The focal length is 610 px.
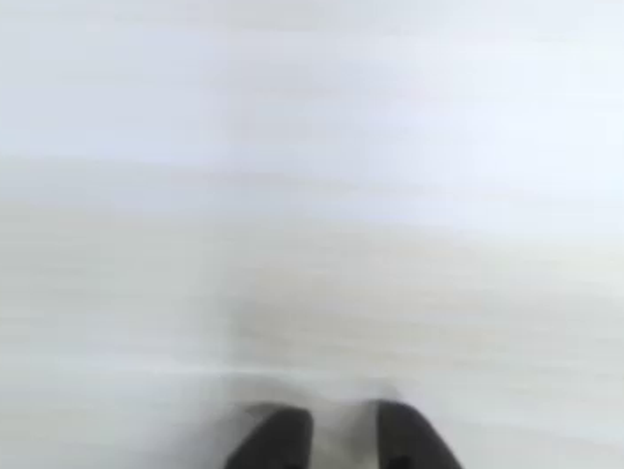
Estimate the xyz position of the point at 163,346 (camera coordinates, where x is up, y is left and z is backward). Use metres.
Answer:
(-0.021, 0.027, -0.110)

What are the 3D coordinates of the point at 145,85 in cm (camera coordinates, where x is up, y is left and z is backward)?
(2.7, 3.0, -10.9)

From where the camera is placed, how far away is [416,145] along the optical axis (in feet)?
0.368

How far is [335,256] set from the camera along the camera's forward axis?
0.366ft

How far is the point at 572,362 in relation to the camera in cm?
11.4

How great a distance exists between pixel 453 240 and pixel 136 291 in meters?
0.059

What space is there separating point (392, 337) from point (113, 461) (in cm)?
5.6

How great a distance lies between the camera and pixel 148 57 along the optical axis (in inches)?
4.29

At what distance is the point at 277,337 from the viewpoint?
0.111 meters

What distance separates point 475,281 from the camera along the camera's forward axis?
113 mm

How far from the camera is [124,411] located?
0.110 m

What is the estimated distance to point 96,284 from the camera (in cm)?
10.9

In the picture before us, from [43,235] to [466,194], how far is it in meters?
0.077

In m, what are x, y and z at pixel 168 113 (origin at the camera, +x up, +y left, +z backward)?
(0.022, 0.026, -0.109)

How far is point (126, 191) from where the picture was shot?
0.358 ft

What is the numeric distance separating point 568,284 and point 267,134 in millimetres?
61

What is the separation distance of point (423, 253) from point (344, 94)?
3.2 cm

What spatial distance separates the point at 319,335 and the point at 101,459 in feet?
0.153
